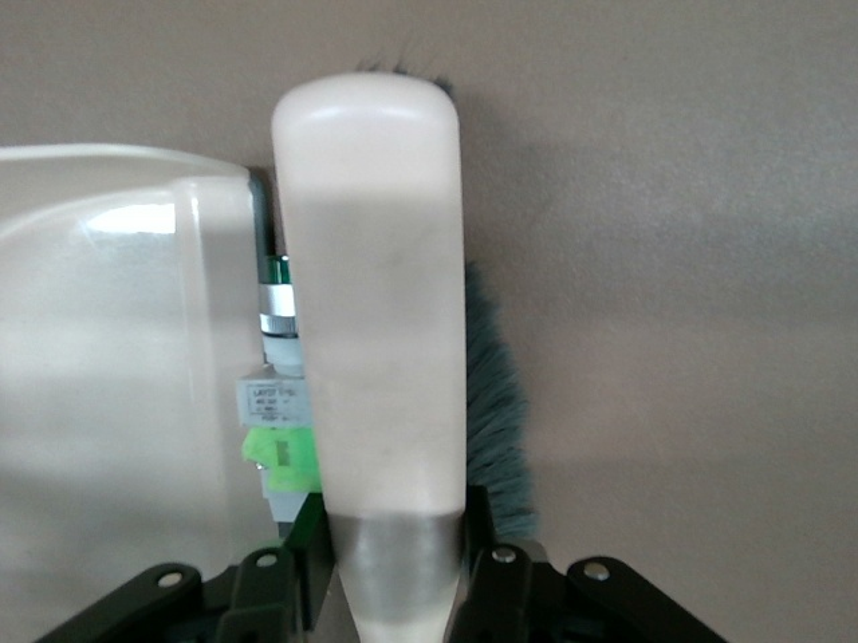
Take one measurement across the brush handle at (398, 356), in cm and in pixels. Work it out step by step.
True span ≈ 3.8 cm
Edge pixels: (305, 361), (466, 354)
Span in pixels = sqrt((466 - 305)^2 + (361 - 354)^2) = 161 px
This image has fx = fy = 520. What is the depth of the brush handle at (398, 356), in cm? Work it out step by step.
Depth = focal length * true span / span in pixels = 520 * 3.8 / 161 = 12.3 cm
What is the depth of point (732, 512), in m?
0.168
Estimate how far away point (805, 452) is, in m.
0.163
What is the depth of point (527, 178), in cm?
15.5
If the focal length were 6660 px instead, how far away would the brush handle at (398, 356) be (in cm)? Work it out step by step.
Depth = focal length * true span / span in pixels = 6660 * 3.8 / 161 = 157.2 cm
